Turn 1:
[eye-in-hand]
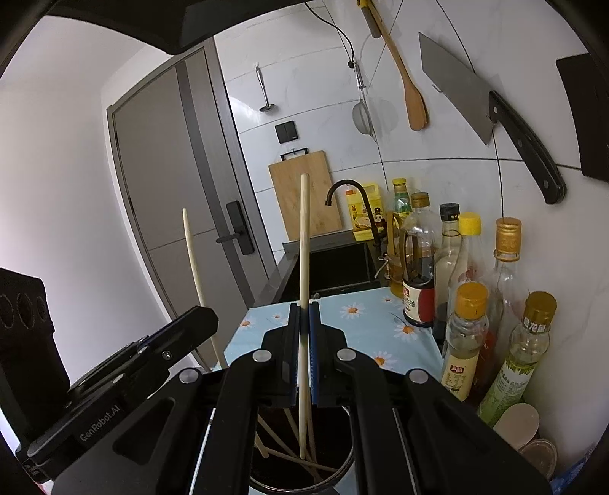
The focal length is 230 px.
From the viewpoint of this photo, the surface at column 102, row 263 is 103.2 cm away.
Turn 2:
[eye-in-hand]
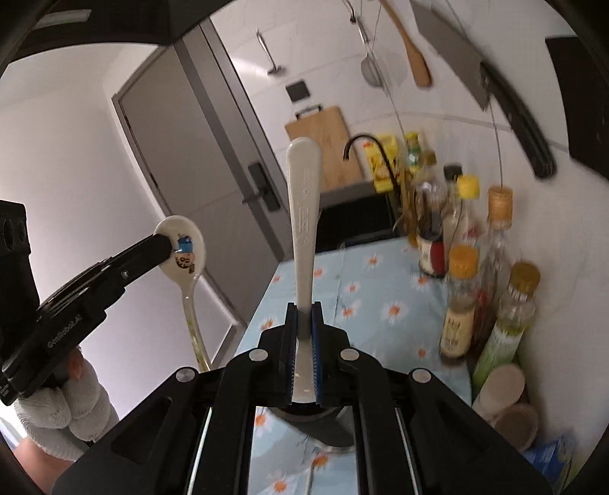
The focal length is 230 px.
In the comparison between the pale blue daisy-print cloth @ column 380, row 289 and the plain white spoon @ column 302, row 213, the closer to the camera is the plain white spoon.
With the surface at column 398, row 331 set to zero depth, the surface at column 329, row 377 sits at -31.1 cm.
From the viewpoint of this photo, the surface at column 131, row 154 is 118.9 cm away.
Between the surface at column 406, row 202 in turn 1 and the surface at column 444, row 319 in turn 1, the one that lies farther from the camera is the surface at column 406, row 202 in turn 1.
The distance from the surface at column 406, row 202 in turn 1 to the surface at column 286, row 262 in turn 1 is 63.1 cm.
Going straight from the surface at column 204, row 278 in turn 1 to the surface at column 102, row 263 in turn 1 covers 68.9 cm.
